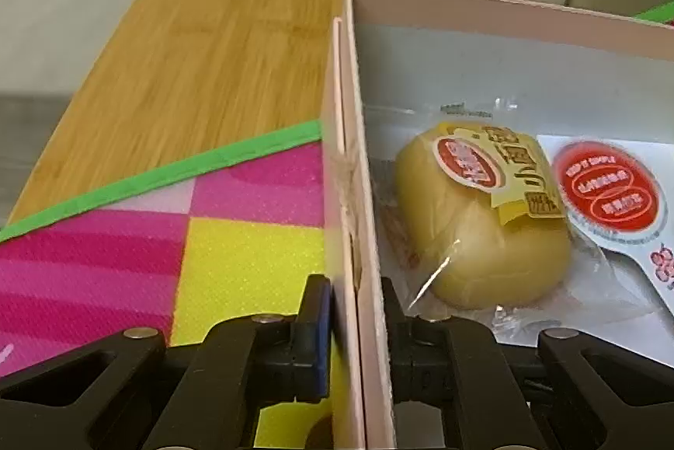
- Left or right: in which direction does the wrapped yellow bun need to move to be horizontally centred, with the camera kept still?
- left
- Quick check: is the wrapped yellow bun too wide for fingers that open to 11 cm? Answer yes or no.
- no
